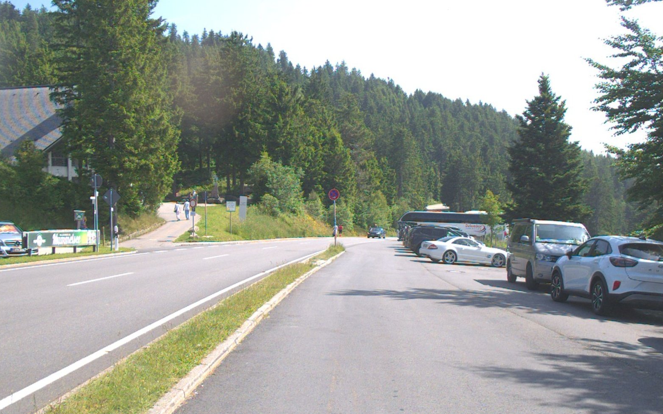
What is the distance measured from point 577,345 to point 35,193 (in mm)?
44517

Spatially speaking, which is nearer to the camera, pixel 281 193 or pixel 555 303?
pixel 555 303

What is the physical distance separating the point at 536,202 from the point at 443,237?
654 inches

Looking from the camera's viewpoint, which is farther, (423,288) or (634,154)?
(634,154)

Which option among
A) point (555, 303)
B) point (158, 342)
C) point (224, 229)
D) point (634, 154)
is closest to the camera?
point (158, 342)

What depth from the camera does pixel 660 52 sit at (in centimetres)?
1836

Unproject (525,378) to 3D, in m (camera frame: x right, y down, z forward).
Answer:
(1.95, 1.64, 6.89)

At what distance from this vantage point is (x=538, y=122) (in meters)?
46.8

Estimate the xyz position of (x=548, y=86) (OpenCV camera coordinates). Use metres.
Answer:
(14.66, -7.76, 46.64)

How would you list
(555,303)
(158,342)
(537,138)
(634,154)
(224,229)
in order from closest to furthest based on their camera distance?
1. (158,342)
2. (555,303)
3. (634,154)
4. (537,138)
5. (224,229)

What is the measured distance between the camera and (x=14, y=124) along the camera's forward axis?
240 ft

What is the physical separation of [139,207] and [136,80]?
432 inches

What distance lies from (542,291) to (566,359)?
11.3 m

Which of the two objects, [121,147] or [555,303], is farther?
[121,147]

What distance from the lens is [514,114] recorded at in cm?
4689

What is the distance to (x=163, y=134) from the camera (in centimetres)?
4703

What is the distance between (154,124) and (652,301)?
39.3 meters

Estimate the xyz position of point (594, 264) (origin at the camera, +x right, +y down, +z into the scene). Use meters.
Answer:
(5.36, 1.11, 14.04)

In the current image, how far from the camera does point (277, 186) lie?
79.5 m

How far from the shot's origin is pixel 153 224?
5526cm

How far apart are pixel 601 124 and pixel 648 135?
4.25 feet

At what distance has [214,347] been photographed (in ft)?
24.7

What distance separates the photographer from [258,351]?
26.0 feet
